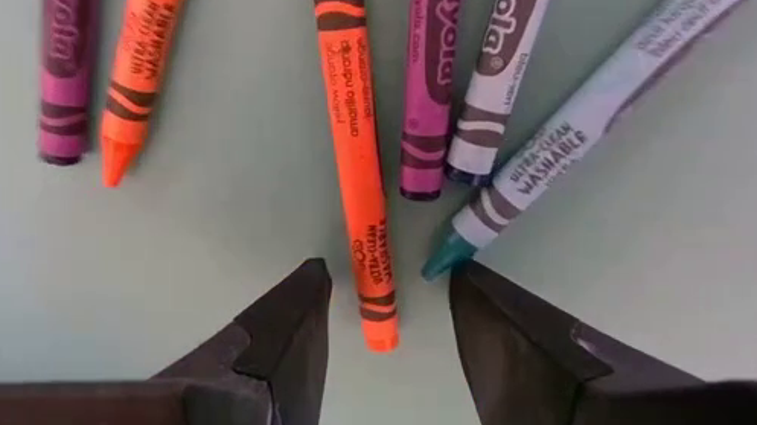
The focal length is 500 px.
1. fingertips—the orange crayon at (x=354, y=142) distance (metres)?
0.036 metres
